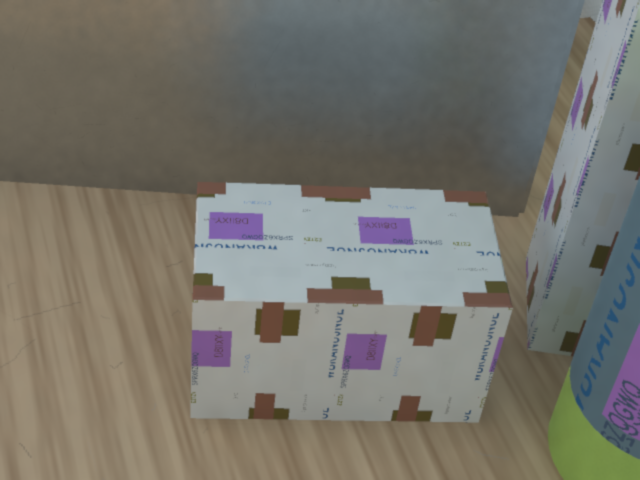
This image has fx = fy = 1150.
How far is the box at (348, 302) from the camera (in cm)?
44.0
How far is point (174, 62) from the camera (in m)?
0.53
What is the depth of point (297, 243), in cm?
45.7
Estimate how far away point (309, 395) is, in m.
0.47
